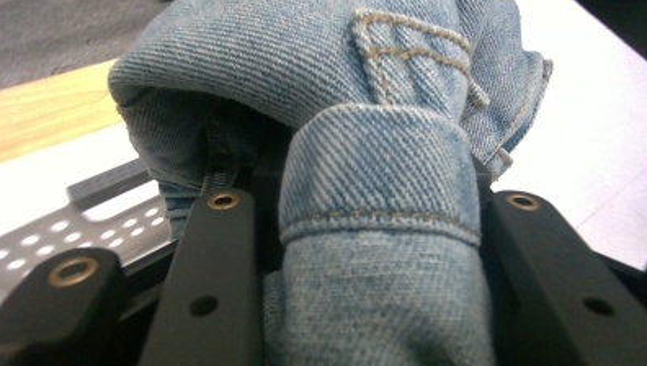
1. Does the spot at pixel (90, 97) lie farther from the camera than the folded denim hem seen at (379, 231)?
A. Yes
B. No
A.
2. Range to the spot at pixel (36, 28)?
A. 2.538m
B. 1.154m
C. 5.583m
B.
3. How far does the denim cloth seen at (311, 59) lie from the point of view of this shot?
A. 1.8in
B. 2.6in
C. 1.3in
B.
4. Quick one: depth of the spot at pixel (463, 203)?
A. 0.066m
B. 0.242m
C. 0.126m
A.
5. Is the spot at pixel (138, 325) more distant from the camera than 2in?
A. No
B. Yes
B.
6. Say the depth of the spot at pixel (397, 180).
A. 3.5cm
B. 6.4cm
B.
